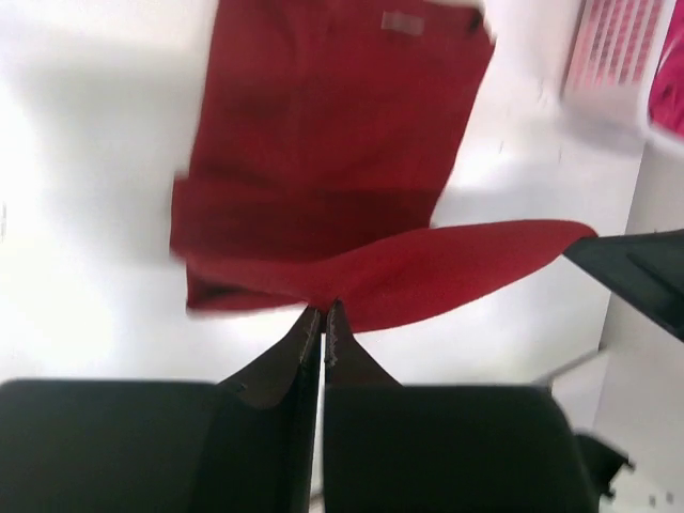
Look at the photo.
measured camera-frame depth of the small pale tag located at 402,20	331mm
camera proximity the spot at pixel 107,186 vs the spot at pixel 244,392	The spot at pixel 244,392
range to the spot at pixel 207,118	267mm
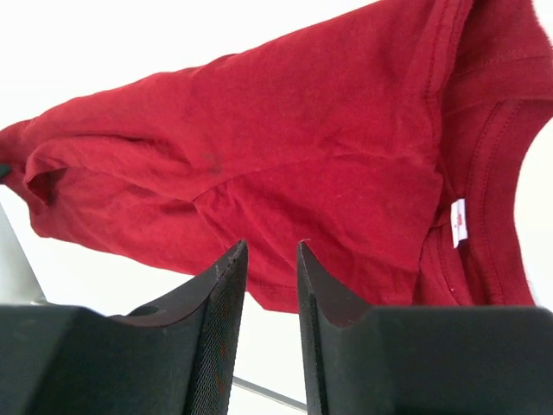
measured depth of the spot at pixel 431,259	217mm
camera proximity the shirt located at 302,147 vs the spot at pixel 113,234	The shirt located at 302,147
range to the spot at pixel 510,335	32mm
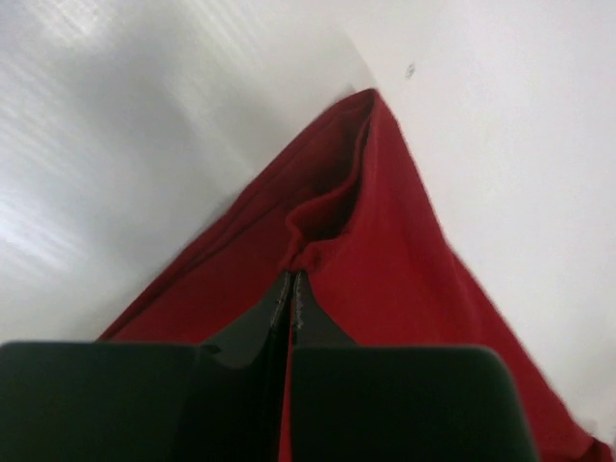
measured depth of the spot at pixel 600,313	396mm
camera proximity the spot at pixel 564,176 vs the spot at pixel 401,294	The spot at pixel 401,294
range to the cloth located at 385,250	229mm
